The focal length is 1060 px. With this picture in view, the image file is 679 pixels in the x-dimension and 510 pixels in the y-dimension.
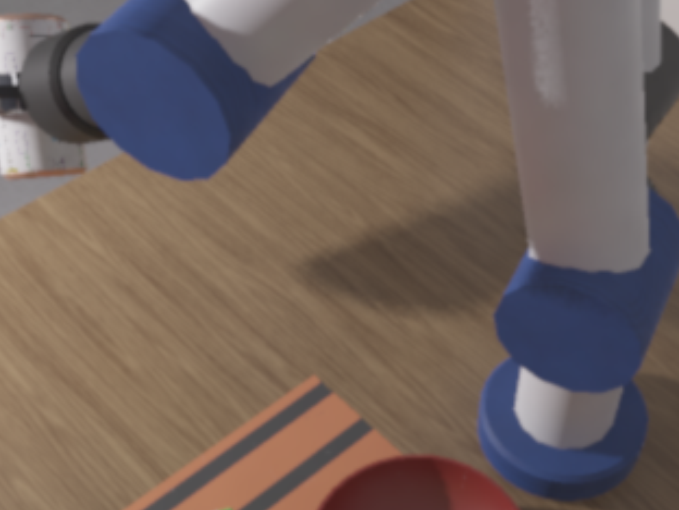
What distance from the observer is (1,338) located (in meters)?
0.943

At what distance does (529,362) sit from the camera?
720mm

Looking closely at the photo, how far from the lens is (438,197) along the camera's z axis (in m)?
1.048

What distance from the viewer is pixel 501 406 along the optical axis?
83.0cm

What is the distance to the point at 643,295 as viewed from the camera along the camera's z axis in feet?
2.192

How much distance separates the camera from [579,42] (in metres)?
0.560

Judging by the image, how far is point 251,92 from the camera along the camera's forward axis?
0.625 m

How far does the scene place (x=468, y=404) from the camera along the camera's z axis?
0.875 metres

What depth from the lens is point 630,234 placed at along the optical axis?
652mm
